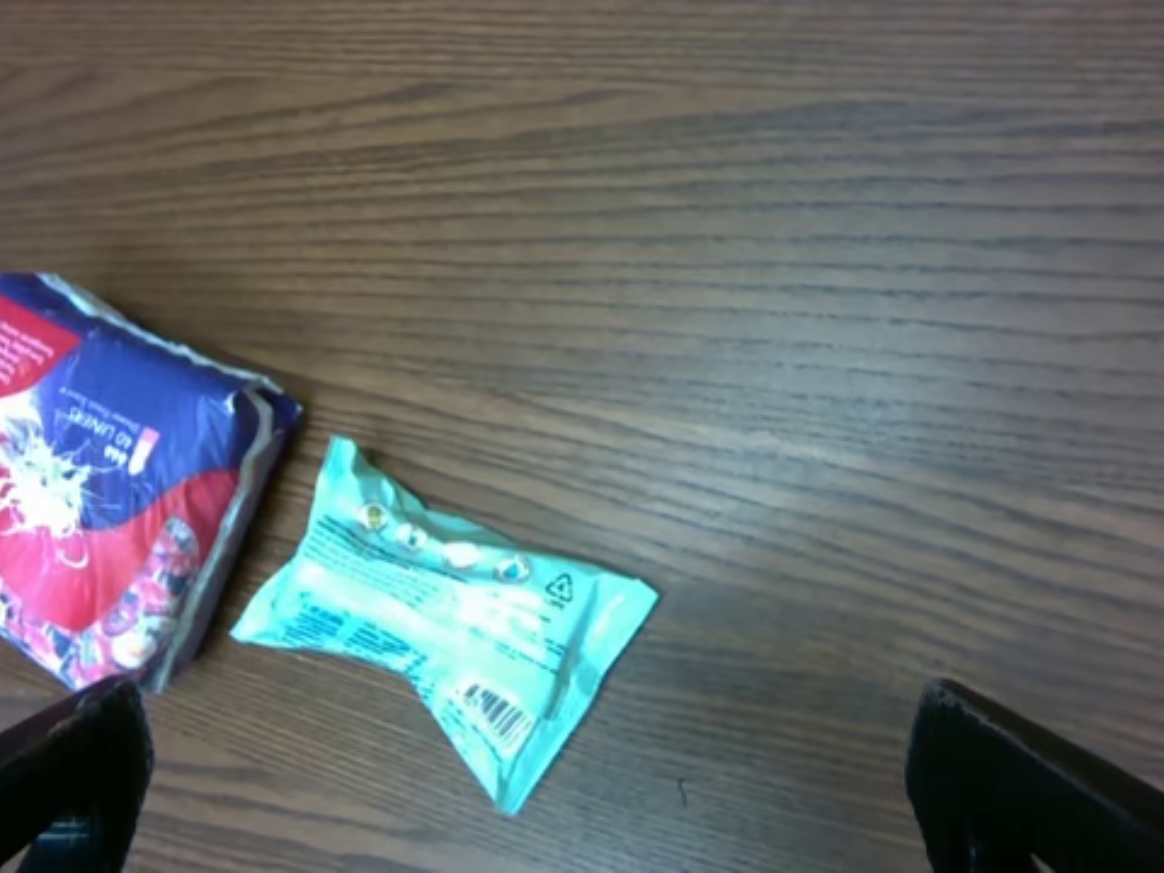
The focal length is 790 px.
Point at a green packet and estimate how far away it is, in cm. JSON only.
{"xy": [411, 592], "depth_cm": 26.3}
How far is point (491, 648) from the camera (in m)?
0.257
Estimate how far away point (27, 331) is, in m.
0.289
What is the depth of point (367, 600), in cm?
26.9
